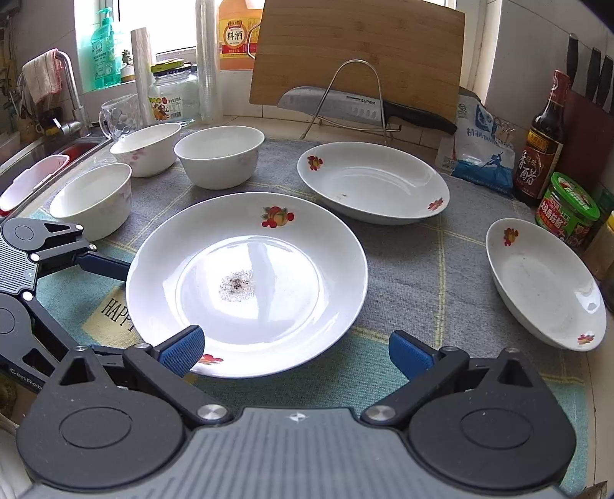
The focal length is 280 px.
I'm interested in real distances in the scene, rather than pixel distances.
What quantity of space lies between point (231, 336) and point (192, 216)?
124mm

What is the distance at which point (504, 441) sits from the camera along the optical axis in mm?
37

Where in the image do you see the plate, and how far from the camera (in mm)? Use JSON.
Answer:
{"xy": [268, 276], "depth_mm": 232}

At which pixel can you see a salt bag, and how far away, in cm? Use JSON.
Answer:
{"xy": [479, 153], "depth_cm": 36.2}

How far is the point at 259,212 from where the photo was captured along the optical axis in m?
0.271

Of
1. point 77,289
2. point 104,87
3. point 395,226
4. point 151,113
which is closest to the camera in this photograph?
point 77,289

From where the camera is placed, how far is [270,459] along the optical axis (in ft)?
0.132

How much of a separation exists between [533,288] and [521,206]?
7.72 inches

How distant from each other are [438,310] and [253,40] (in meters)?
0.576

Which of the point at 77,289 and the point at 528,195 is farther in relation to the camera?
the point at 528,195

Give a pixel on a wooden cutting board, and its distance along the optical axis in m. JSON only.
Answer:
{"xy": [356, 50], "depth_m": 0.369}

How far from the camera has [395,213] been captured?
301 mm

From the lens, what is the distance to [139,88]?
489 millimetres

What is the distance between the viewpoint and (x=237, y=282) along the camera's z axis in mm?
227

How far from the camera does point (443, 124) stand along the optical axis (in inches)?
14.69

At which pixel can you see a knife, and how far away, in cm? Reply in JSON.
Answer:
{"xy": [345, 105], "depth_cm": 41.0}

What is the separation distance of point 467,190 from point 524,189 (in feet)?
0.413

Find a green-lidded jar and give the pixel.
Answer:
(568, 211)

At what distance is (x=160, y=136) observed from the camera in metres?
0.381

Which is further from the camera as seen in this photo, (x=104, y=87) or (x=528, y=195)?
(x=104, y=87)

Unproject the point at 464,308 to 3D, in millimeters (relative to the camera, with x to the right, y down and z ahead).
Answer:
(147, 39, 219)

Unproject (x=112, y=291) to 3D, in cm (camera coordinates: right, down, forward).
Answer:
(-16.9, 2.5, 22.1)
